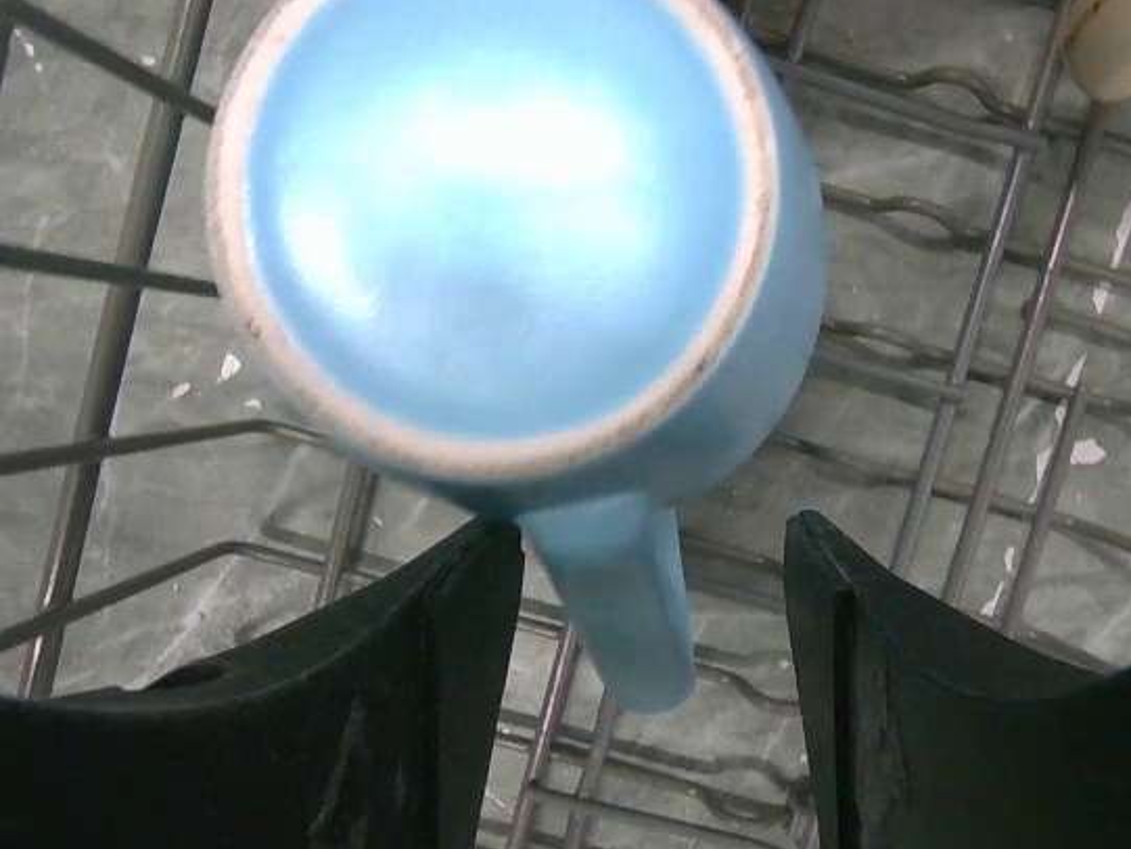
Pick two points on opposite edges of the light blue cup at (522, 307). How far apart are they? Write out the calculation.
Physical span ≈ 5.5 cm
Endpoints: (376, 465), (755, 55)
Apparent span = √((755 − 376)² + (465 − 55)²) = 558 px
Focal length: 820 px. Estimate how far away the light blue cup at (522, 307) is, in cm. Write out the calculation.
Depth = focal length × physical span ÷ apparent span = 820 × 5.5 ÷ 558 = 8.1 cm
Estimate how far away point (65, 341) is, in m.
0.191
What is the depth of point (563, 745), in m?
0.202
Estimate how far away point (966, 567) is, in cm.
19.8
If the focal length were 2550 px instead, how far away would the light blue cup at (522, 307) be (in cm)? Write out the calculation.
Depth = focal length × physical span ÷ apparent span = 2550 × 5.5 ÷ 558 = 25.1 cm
